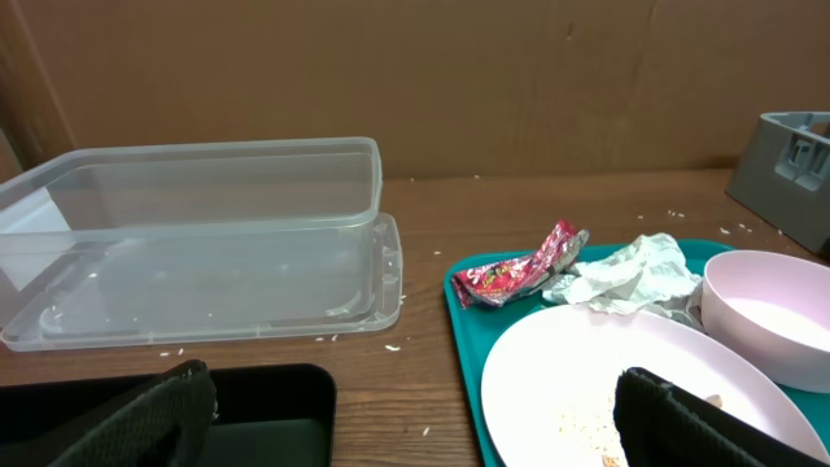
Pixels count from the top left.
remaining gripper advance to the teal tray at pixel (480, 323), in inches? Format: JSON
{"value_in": 8.2}
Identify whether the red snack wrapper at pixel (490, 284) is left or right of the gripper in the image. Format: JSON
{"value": "right"}
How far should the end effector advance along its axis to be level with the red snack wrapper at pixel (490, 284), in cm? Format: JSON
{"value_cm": 23.8}
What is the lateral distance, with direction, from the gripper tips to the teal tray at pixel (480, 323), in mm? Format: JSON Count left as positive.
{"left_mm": -53}
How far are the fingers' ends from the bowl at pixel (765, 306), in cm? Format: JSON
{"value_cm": 38.8}
